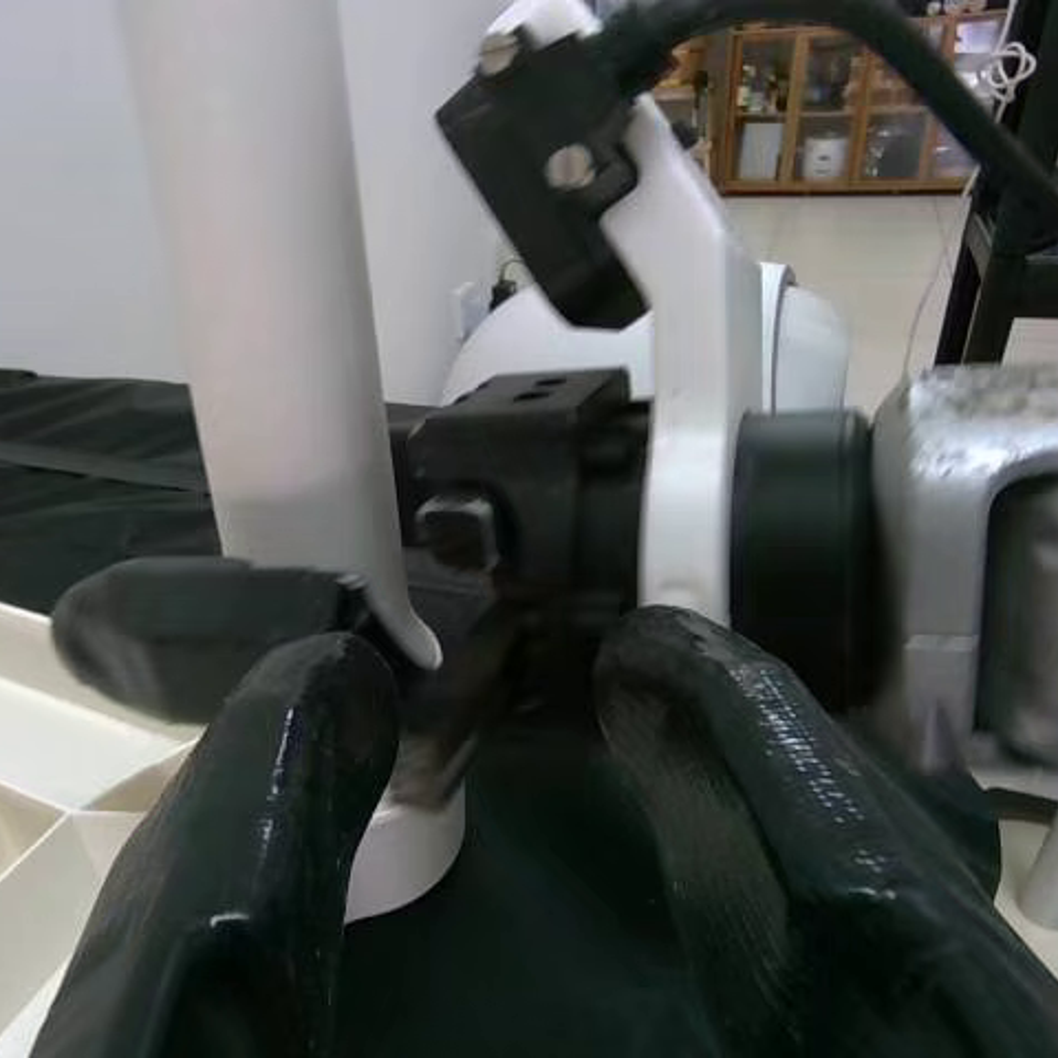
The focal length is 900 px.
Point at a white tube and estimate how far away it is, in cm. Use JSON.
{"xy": [239, 78], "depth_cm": 13.1}
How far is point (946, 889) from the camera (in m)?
0.056
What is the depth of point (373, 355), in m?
0.157
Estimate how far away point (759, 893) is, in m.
0.063
